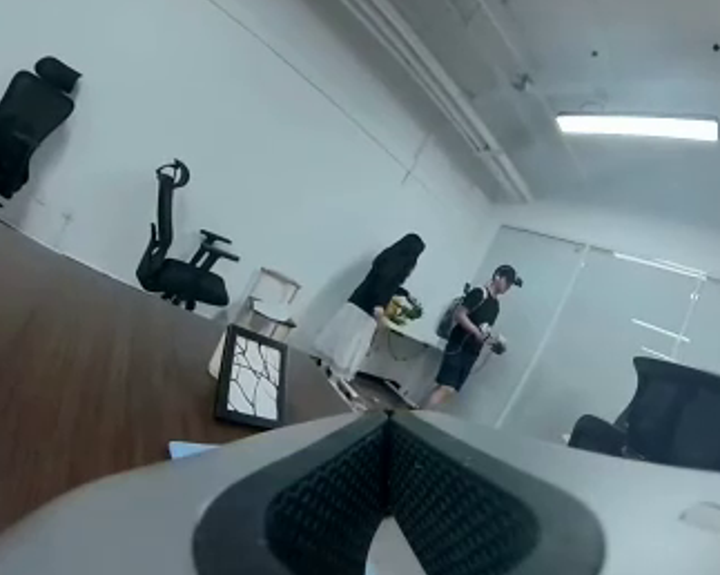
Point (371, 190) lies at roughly 3.01m from the camera.
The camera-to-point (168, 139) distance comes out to 2.04m.
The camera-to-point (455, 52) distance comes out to 2.73m.
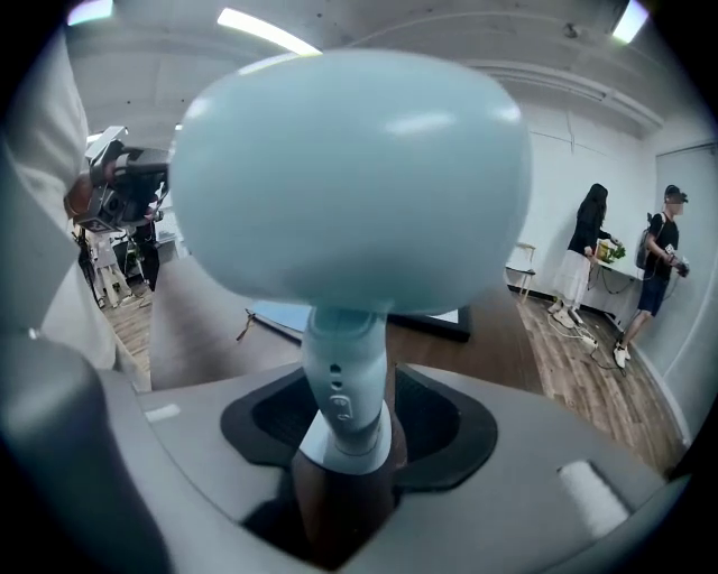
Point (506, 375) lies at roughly 0.13m from the camera.
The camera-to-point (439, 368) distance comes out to 0.15m.
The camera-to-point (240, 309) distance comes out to 0.25m.
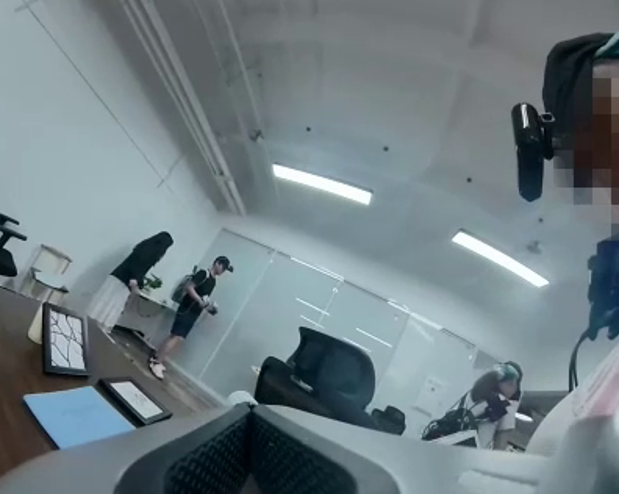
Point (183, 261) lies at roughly 3.49m from the camera.
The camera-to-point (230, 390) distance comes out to 2.65m.
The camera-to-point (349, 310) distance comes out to 3.28m.
